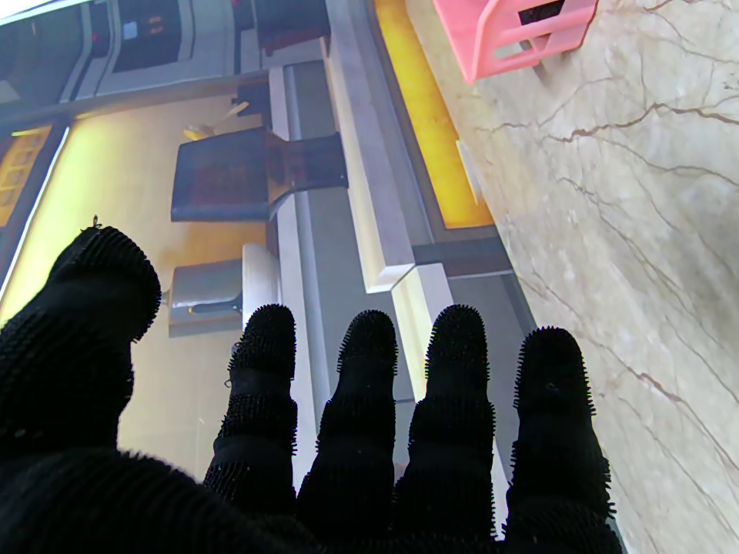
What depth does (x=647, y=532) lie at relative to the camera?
337 millimetres

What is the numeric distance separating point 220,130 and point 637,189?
59.3 cm

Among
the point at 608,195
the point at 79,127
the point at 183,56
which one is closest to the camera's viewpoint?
the point at 608,195

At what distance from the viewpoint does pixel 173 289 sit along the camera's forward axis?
504 mm

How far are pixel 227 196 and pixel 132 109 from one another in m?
0.295

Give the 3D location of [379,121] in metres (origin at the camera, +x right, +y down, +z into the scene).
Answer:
(0.013, -0.241, 0.668)

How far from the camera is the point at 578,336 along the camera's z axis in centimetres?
39.3

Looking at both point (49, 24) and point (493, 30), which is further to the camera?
point (49, 24)

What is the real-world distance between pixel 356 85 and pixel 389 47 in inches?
4.63

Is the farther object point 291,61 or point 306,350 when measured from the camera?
point 291,61

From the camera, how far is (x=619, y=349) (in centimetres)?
33.1

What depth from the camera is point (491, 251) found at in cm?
54.6

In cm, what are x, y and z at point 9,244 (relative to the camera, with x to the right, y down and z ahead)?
(-49.7, -4.5, 54.6)

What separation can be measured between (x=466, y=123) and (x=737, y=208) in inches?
16.73

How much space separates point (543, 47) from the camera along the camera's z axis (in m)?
0.294

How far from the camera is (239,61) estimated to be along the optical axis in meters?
0.769

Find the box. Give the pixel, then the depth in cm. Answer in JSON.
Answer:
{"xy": [514, 31], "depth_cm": 27.6}

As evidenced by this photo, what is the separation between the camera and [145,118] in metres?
0.691
